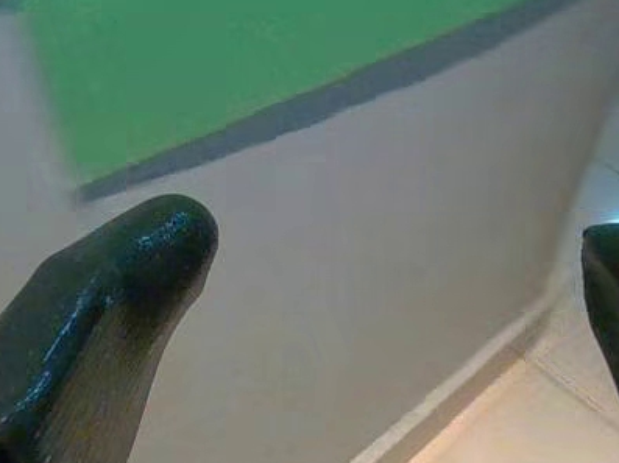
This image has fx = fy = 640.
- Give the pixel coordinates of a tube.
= tube not found
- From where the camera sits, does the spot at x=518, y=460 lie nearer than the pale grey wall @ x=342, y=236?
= no
